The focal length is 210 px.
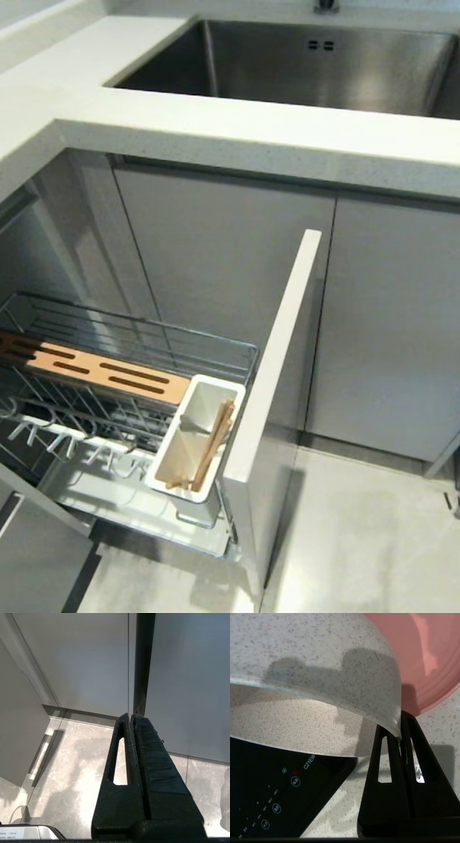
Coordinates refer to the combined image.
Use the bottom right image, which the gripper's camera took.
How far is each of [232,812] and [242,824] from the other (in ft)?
0.071

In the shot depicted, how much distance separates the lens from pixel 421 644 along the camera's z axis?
0.608 feet

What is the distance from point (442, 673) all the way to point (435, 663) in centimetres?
1.2

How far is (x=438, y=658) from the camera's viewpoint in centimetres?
17.9

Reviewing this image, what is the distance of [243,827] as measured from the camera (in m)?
0.310

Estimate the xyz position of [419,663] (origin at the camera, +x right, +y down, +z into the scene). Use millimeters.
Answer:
(70, -60, 188)

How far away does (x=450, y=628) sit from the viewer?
17.1cm

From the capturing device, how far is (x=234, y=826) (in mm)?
318

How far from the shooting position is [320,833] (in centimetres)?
25.9

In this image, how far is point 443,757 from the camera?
0.190 m

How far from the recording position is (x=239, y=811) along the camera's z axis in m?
0.310

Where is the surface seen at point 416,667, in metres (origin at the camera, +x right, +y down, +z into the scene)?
(0.067, -0.058, 0.190)
